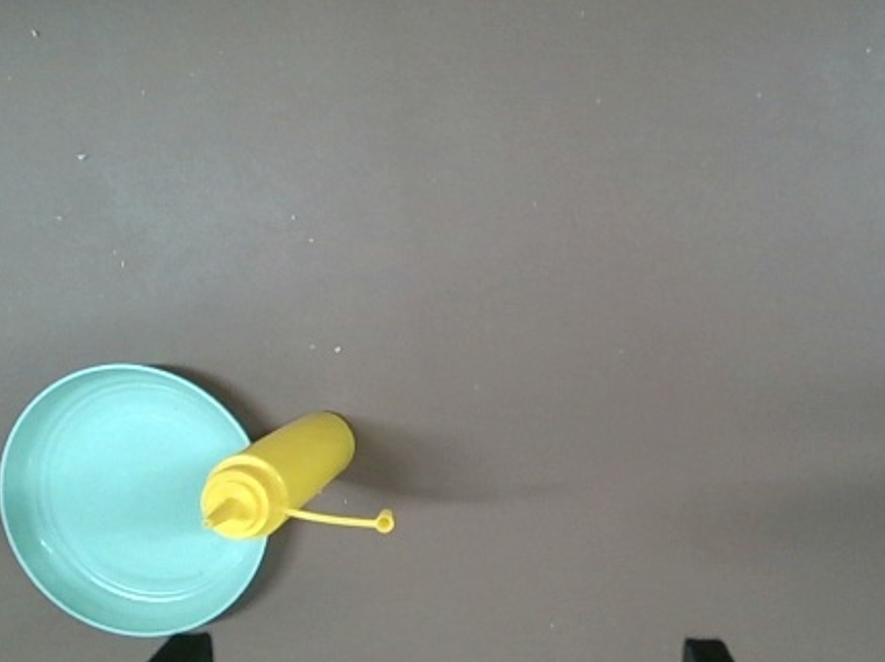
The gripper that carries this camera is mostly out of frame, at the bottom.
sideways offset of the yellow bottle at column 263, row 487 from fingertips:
left by 12 cm
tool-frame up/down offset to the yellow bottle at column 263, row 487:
down by 3 cm
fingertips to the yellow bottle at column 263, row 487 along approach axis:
26 cm
